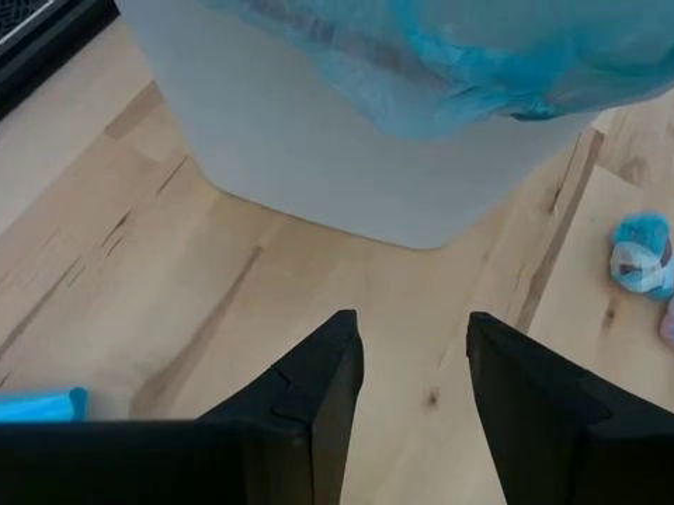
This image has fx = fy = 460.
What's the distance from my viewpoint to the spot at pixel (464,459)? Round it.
Close to 26 cm.

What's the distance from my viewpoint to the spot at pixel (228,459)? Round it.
Close to 4 cm.

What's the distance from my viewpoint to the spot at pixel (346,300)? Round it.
Close to 28 cm.

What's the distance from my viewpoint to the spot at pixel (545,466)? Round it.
Close to 7 cm.

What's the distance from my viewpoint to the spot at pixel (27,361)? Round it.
Close to 26 cm.

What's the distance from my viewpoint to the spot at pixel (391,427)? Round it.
Close to 26 cm.

